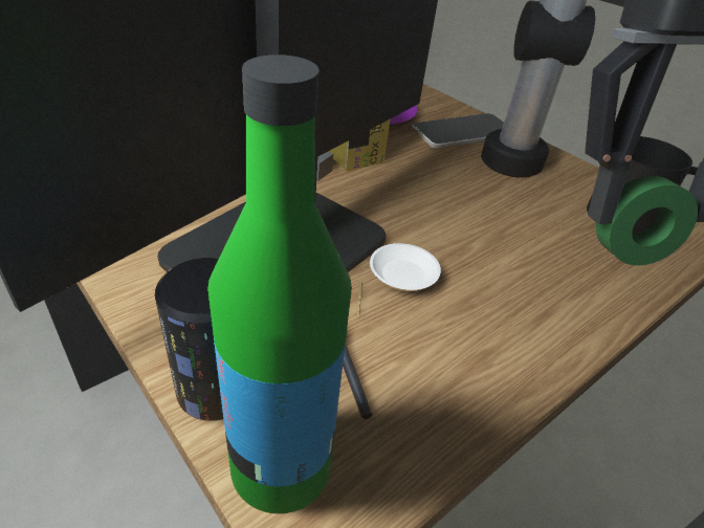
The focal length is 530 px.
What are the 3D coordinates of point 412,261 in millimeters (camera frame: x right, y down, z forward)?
(67, -3, 592)

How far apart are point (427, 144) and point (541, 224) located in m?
0.230

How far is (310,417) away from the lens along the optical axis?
0.305m

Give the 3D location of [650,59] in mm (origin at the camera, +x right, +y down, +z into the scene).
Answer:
(187, -129, 342)

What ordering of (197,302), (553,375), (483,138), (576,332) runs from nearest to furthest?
(197,302) < (553,375) < (576,332) < (483,138)

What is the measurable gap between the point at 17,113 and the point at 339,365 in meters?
0.241

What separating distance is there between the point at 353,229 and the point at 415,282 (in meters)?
0.102

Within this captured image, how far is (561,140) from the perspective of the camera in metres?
2.480

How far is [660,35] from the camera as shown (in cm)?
32.5

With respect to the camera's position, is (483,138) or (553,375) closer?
(553,375)

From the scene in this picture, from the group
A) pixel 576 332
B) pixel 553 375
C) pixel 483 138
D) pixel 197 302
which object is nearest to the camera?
pixel 197 302

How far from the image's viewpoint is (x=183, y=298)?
35.5 centimetres

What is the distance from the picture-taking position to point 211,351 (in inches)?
14.36

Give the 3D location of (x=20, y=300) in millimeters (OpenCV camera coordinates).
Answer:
(-233, 25, 362)

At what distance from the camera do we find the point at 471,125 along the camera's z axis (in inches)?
34.03

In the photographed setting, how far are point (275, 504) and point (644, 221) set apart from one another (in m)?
0.551

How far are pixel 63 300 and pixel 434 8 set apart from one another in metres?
0.901

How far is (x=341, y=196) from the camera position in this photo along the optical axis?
27.10 inches

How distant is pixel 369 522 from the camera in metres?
0.374

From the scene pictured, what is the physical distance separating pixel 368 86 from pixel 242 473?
1.376ft

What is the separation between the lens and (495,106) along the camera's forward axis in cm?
272.5
